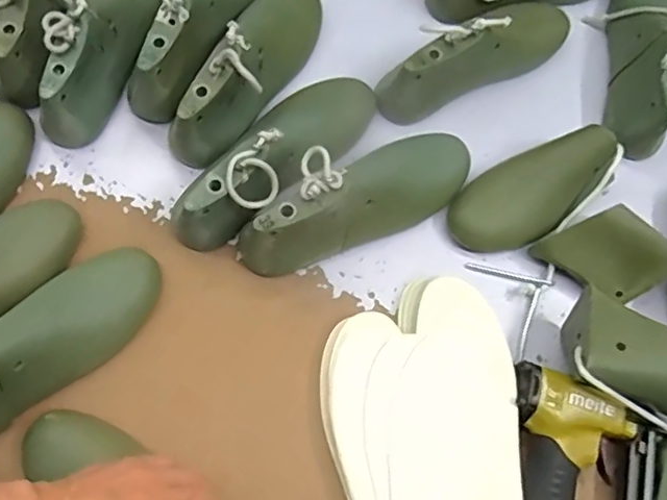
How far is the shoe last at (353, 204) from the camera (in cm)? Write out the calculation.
Edge pixels: (237, 242), (470, 154)
Real span ≈ 23.4 cm
Span in the image = √((470 − 237)² + (242 − 154)²) = 249 px
Focal length ≈ 580 px
Distance from the camera = focal length × real span ÷ span in the image = 580 × 23.4 ÷ 249 = 54.5 cm
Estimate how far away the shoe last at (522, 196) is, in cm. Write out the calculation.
Edge pixels: (449, 232), (618, 146)
Real span ≈ 18.9 cm
Span in the image = √((618 − 449)² + (232 − 146)²) = 190 px
Distance from the camera = focal length × real span ÷ span in the image = 580 × 18.9 ÷ 190 = 57.7 cm
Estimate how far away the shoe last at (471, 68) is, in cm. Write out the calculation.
Edge pixels: (375, 95), (562, 11)
Real span ≈ 21.8 cm
Span in the image = √((562 − 375)² + (95 − 11)²) = 205 px
Distance from the camera = focal length × real span ÷ span in the image = 580 × 21.8 ÷ 205 = 61.7 cm
